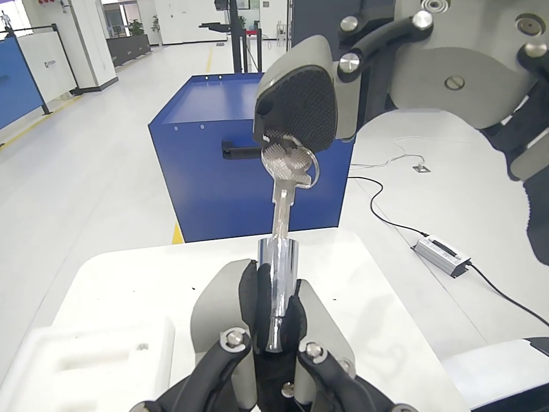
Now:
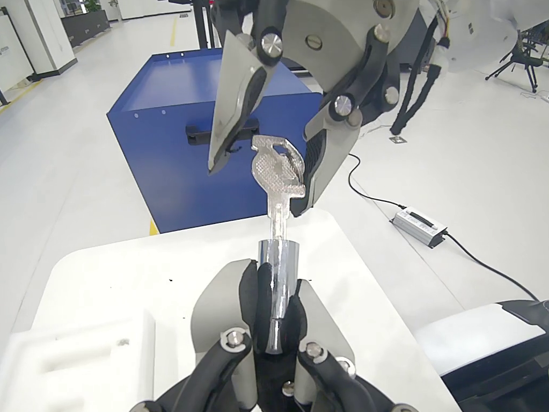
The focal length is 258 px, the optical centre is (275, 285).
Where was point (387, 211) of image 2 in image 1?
[408, 238]
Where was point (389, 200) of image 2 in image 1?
[411, 226]
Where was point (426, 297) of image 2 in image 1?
[447, 328]
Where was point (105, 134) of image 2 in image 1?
[140, 147]
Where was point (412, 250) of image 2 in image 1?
[434, 279]
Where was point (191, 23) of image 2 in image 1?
[227, 51]
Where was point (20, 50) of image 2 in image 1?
[66, 65]
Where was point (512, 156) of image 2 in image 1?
hidden
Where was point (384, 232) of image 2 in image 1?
[405, 258]
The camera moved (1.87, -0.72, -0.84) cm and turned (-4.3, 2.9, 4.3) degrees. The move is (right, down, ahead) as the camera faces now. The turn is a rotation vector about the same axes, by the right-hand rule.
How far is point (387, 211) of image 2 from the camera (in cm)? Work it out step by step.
Match in image 1: (408, 238)
Lens distortion: small
Without the rotation = (408, 238) rotated by (4.3, -2.9, -4.3) degrees = (390, 210)
Shift in x = 390 - 387 = 3 px, too small to triangulate
Estimated depth ≈ 160.5 cm
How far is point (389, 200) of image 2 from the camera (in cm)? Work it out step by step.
Match in image 1: (411, 226)
Lens distortion: small
Without the rotation = (411, 226) rotated by (4.3, -2.9, -4.3) degrees = (392, 197)
Shift in x = 392 - 389 = 3 px, too small to triangulate
Estimated depth ≈ 168.5 cm
